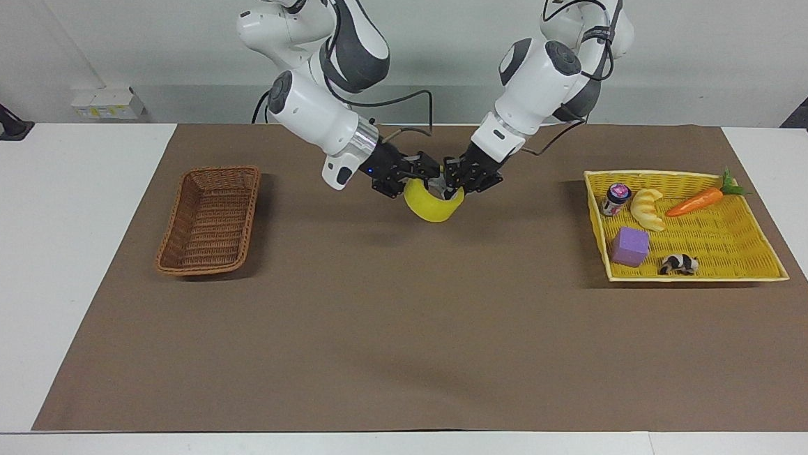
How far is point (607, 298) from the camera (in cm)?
93.5
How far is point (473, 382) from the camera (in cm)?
82.7
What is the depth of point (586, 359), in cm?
85.9
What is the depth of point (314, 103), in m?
0.655
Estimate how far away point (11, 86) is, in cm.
185.4
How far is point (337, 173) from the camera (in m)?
0.728
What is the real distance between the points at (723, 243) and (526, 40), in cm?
71.0
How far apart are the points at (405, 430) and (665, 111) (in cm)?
193.7
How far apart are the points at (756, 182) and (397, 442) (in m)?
1.115
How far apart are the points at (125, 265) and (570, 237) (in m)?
1.029
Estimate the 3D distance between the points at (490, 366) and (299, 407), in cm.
37.3
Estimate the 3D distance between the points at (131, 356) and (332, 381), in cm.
40.6
